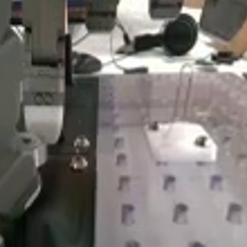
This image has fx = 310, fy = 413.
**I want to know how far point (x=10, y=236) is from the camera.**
112 millimetres.

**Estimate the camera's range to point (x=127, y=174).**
174 millimetres.

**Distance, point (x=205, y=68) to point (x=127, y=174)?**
689 millimetres.

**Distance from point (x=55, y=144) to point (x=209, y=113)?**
145 millimetres.

